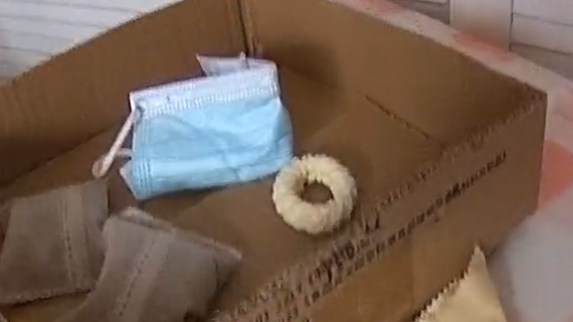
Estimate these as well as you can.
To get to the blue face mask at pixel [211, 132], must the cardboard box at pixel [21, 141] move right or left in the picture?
right
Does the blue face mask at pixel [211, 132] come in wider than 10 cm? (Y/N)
N
